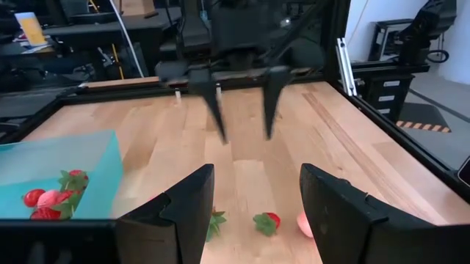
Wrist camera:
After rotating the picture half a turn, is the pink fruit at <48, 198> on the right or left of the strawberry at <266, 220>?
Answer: right
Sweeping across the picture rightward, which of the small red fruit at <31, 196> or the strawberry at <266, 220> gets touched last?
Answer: the strawberry
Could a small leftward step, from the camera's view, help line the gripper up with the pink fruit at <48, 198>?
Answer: yes
